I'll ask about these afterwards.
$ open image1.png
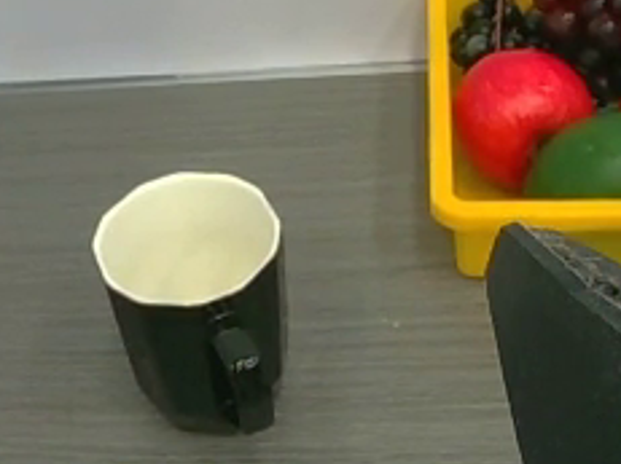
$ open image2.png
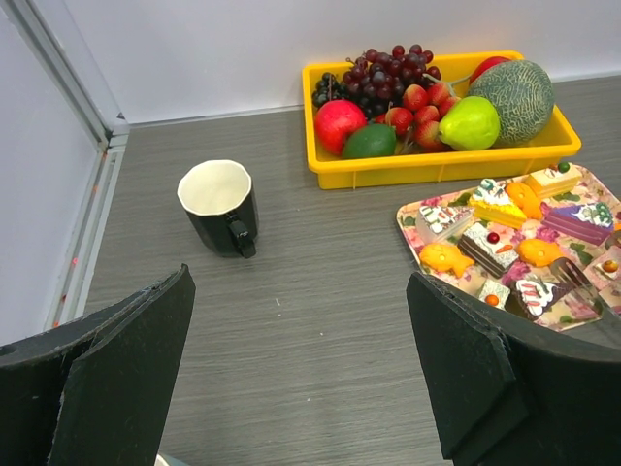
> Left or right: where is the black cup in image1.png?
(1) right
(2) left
(2)
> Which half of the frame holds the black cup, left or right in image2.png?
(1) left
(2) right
(1)
